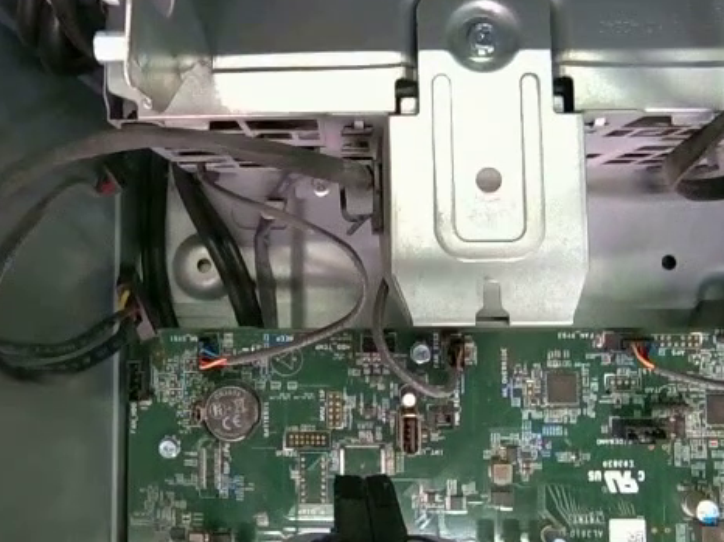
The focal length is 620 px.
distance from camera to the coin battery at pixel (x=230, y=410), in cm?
I'd say 22.5 cm.
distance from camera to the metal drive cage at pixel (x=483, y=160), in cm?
I'd say 15.2 cm.
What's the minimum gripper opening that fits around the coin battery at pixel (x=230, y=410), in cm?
That'd be about 2.2 cm.
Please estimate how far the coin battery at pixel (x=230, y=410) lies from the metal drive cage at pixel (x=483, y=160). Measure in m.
Close to 0.132 m.
